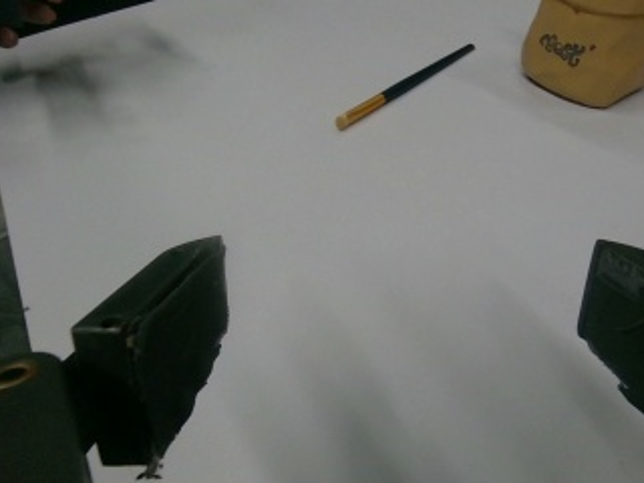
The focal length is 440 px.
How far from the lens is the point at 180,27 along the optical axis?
0.464 metres

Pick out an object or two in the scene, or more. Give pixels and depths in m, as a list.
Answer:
- brush (403,87): 0.311 m

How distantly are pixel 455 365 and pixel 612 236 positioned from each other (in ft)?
0.340

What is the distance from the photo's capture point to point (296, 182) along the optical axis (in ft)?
0.857

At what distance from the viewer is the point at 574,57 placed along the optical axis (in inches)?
10.01

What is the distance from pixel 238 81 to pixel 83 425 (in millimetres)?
333

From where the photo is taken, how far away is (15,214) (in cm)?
28.2

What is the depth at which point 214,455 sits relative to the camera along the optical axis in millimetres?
161

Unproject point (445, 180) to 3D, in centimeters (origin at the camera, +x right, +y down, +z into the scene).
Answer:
(7.0, -3.5, 24.2)

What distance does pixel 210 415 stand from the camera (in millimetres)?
172

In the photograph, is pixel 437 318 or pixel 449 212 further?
pixel 449 212

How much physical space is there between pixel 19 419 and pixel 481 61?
355 mm

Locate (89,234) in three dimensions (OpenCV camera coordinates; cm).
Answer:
(-13.0, -0.4, 25.8)

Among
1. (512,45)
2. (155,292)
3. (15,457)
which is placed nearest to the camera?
(15,457)

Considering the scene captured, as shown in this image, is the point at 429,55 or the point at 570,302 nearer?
the point at 570,302

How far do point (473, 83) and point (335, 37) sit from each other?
14.8cm

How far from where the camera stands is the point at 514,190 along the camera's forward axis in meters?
0.228

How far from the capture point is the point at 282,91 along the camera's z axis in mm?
339
